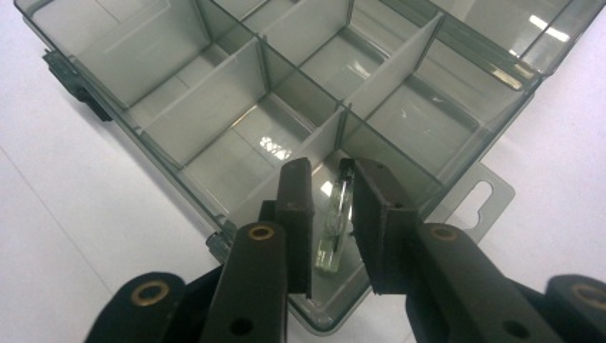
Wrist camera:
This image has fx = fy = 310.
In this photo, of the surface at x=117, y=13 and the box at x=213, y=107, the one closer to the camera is the box at x=213, y=107.
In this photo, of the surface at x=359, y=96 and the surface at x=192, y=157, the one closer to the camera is the surface at x=359, y=96.
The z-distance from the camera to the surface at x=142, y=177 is 0.153m.
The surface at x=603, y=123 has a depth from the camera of 0.159m.
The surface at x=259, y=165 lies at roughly 0.154m from the camera.
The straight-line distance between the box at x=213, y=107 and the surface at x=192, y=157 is 0.030m.
